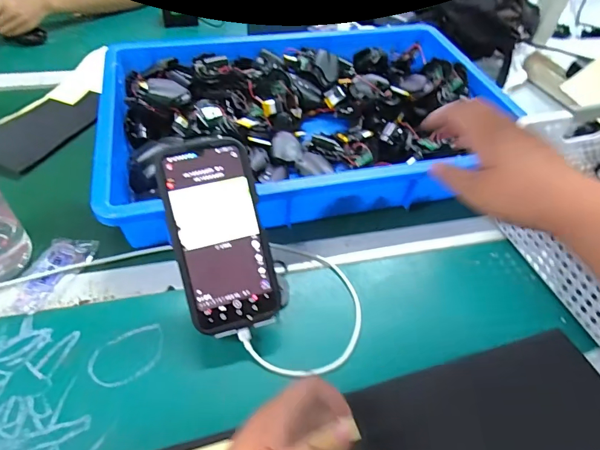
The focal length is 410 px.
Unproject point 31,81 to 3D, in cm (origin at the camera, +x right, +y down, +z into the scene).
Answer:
(-45.1, -24.2, 68.7)

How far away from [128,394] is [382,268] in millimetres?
280

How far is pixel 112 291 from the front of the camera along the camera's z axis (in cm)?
42.8

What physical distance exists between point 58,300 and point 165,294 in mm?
104

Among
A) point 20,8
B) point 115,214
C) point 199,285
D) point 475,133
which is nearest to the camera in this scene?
point 475,133

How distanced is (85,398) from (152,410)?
0.058 metres

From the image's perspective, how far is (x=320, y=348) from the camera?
401mm

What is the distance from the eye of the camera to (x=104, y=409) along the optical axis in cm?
35.1

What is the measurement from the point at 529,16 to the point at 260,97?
0.548 m

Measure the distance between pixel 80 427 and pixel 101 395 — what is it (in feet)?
0.090

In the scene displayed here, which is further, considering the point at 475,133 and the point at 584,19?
the point at 584,19

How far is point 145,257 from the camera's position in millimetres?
466

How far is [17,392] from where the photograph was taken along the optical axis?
35.5 cm

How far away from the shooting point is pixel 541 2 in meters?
0.800

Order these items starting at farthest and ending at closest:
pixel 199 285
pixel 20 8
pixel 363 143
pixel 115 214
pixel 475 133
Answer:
pixel 20 8
pixel 363 143
pixel 115 214
pixel 199 285
pixel 475 133

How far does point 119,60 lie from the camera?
0.633 m

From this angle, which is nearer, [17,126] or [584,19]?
[17,126]

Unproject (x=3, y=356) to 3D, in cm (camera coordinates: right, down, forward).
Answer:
(-27.2, 12.0, 37.4)

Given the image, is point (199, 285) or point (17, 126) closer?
point (199, 285)

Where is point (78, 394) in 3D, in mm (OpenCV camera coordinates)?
(-193, 148, 356)

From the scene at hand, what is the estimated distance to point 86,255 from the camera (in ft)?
1.499

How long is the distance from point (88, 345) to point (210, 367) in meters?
0.118

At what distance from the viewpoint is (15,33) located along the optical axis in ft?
2.500
